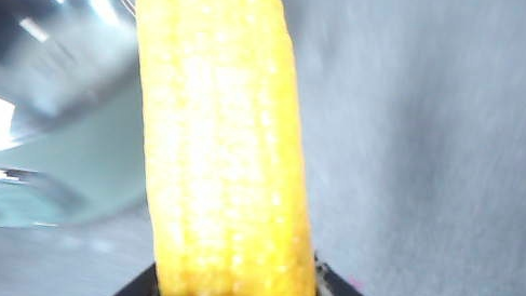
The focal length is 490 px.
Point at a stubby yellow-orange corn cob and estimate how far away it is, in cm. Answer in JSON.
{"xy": [220, 109], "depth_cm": 10.0}
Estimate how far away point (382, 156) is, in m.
0.358
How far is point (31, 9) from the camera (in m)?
0.367
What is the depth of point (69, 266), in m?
0.351
